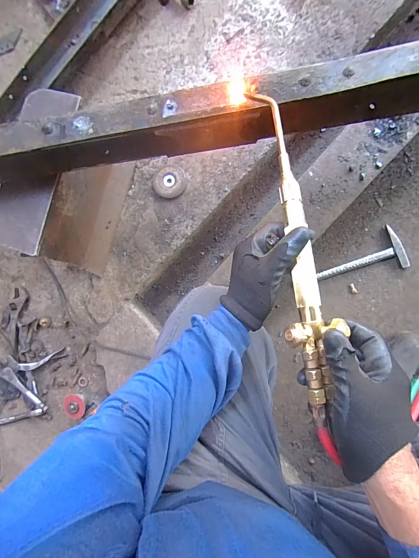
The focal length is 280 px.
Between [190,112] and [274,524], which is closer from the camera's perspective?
[274,524]

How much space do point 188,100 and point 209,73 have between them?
0.437m

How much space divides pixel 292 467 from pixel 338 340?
0.676 metres

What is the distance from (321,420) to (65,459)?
10.25 inches

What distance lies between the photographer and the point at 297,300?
13.25 inches

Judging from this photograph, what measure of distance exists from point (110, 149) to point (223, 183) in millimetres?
307

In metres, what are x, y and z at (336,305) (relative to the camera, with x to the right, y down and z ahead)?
(0.357, 0.073, 0.777)

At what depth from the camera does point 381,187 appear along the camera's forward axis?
75.9 cm

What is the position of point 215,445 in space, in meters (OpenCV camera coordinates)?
(0.008, 0.220, 0.367)

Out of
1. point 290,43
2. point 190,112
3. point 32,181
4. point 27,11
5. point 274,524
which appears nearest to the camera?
point 274,524

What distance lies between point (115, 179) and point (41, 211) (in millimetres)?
282

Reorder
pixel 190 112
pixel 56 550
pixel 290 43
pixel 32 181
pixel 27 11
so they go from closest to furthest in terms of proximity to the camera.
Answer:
1. pixel 56 550
2. pixel 190 112
3. pixel 32 181
4. pixel 290 43
5. pixel 27 11

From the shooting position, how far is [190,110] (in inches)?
16.32

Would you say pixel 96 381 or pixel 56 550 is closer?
pixel 56 550

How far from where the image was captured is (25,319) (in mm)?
817

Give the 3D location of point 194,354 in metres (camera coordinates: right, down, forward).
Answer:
(-0.019, 0.093, 0.342)

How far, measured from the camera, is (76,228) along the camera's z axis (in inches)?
28.11

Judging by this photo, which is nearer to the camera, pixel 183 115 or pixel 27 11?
pixel 183 115

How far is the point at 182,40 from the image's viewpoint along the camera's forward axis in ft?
2.502

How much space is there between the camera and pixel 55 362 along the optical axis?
0.821m

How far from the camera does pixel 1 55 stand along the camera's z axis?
2.908 feet

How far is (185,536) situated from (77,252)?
0.672 m

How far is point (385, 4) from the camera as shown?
0.663 meters
